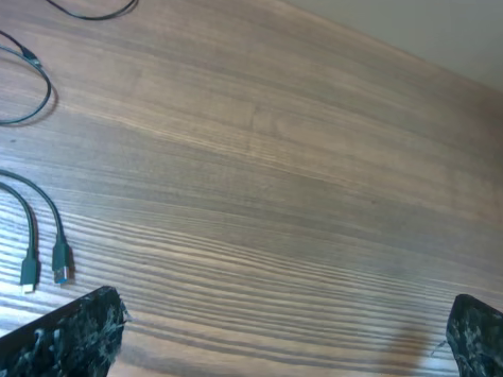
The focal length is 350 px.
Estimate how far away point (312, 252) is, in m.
0.44
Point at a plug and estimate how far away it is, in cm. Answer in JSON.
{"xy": [62, 263], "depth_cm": 32.7}
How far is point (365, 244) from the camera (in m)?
0.48
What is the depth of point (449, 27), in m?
0.69
